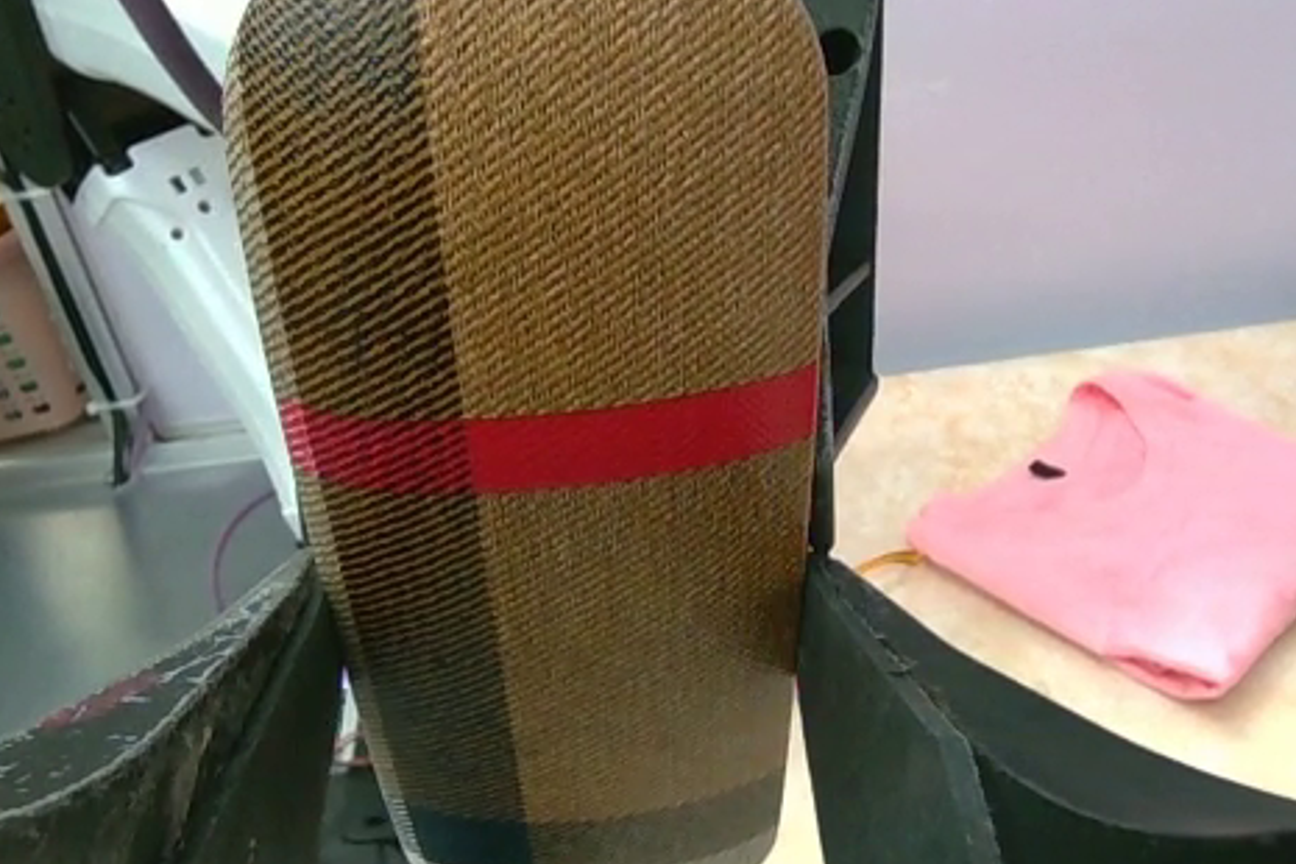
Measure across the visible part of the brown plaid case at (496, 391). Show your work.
Physical span ≈ 6.0 cm
Opposite edges: (277, 391), (815, 391)
Apparent span = 815 - 277 = 538 px
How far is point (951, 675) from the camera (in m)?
0.10
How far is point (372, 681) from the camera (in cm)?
13.9
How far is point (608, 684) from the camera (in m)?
0.14
